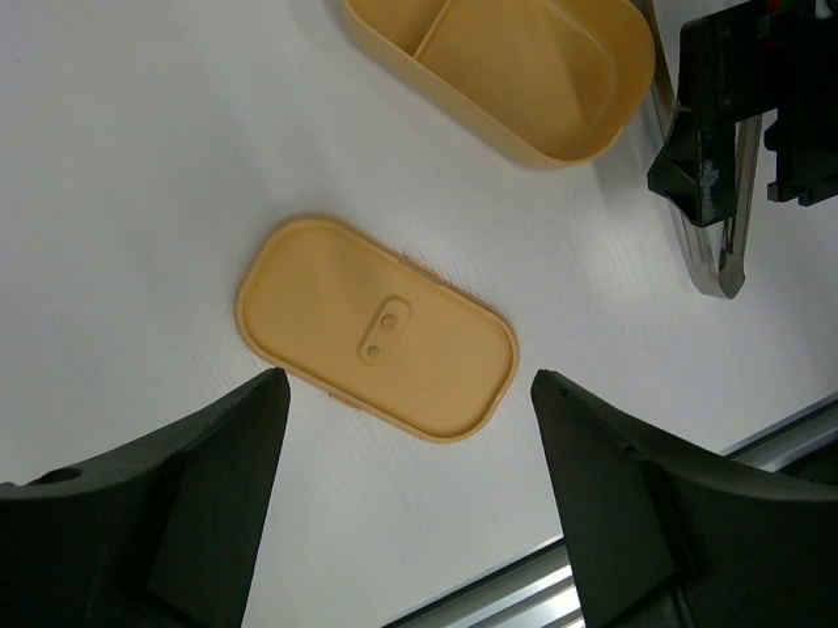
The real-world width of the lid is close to 102 mm.
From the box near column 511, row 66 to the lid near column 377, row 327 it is 188 mm.
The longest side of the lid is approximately 183 mm.
